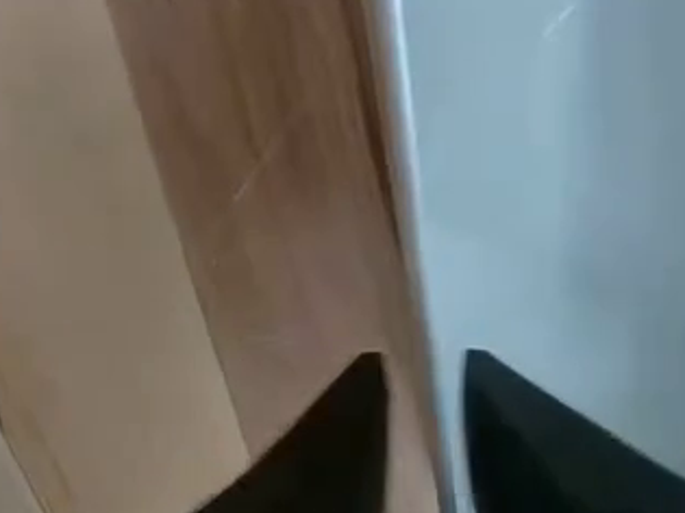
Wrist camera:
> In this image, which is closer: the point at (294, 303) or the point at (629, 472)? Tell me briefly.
That's the point at (629, 472).
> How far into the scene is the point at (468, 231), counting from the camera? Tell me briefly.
Maybe 15 cm.
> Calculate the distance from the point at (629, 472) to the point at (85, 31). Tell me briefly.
That's roughly 11 cm.
